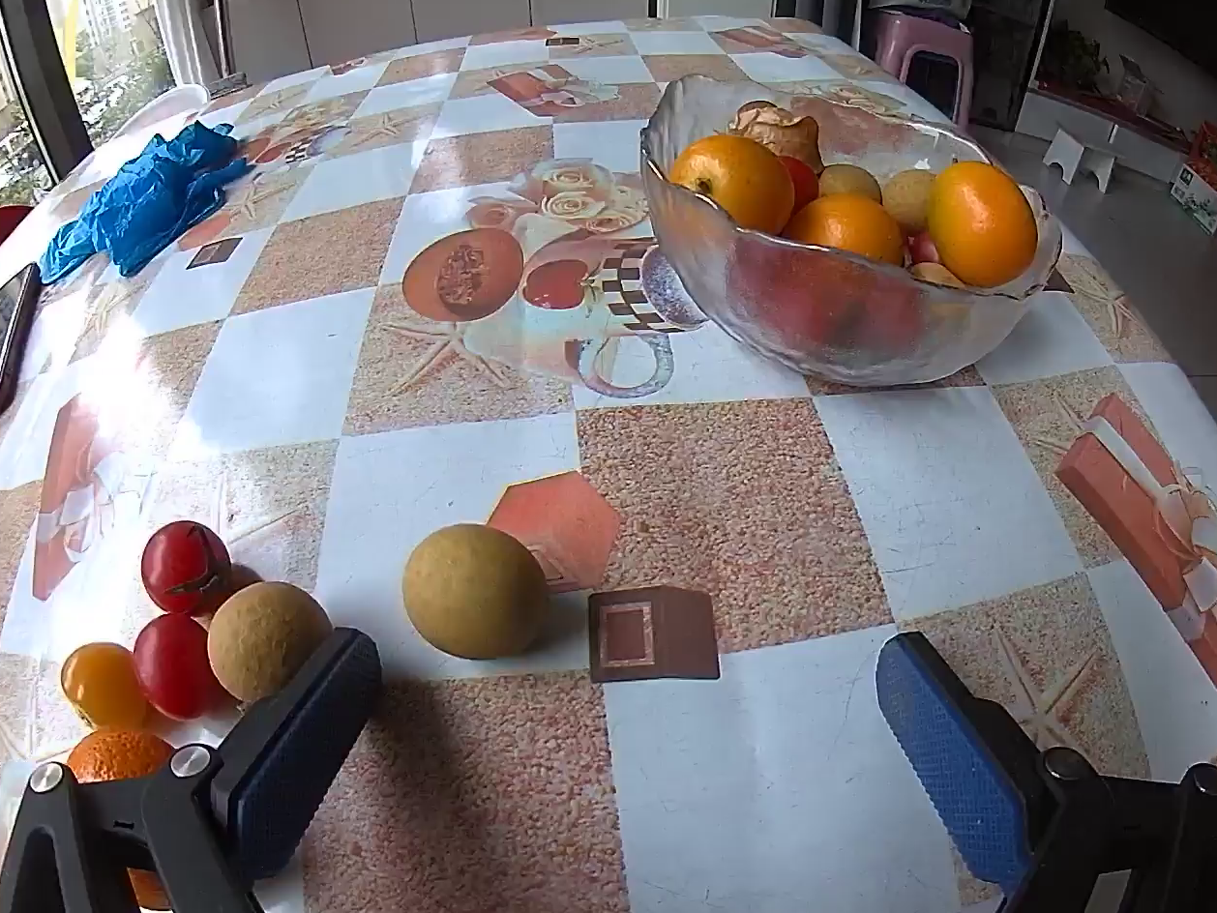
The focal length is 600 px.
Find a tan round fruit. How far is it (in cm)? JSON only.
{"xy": [477, 595], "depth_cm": 9.9}
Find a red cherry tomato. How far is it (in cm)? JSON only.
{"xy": [187, 573], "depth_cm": 10.4}
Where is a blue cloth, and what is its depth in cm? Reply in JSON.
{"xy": [165, 189], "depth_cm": 21.7}
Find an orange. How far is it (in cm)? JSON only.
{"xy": [977, 211], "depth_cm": 13.3}
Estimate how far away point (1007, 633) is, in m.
0.114
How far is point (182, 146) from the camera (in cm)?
24.5
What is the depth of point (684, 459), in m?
0.143
